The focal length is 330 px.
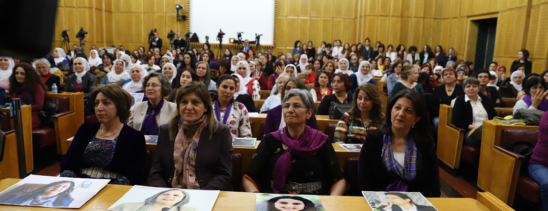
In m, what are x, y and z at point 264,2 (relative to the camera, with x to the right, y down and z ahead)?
(-0.41, -4.35, 13.96)

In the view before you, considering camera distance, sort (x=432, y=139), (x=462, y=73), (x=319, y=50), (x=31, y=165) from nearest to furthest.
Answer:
(x=432, y=139) < (x=31, y=165) < (x=462, y=73) < (x=319, y=50)

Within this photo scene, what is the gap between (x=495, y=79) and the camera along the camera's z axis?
641 centimetres

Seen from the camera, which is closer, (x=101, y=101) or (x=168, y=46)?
(x=101, y=101)

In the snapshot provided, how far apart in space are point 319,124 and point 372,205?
204 centimetres

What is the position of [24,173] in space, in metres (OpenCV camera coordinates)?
(-2.00, 0.55, 2.64)

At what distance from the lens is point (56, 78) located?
5.32 metres

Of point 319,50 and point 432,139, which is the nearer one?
point 432,139

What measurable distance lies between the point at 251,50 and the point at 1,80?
7.16 meters

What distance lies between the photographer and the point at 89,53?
1302cm

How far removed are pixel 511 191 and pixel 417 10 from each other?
10.7 meters

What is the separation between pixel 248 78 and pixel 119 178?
3.87 m

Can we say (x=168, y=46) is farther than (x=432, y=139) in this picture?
Yes

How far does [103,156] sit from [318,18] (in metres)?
13.0

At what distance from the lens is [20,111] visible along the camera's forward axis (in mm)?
2592

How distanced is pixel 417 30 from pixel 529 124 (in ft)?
32.7

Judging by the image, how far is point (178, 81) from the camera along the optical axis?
5129 millimetres

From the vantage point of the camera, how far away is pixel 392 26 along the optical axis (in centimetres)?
1225

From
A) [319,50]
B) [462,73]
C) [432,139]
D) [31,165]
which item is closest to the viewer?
[432,139]

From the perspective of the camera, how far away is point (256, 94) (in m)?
5.38

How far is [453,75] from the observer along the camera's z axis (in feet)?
15.9

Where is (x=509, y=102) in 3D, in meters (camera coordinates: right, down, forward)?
(3.73, -0.05, 5.23)

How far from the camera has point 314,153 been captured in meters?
2.00
